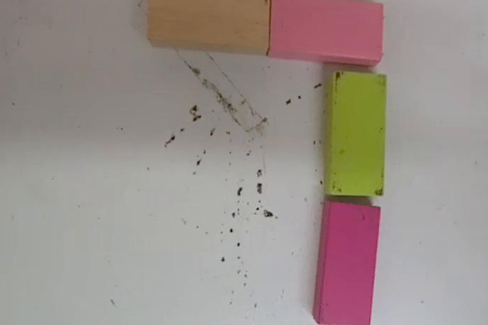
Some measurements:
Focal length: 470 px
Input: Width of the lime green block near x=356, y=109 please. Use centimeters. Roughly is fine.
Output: 3
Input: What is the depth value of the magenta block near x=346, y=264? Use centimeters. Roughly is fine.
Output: 24
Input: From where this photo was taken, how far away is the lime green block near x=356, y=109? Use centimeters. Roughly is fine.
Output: 24
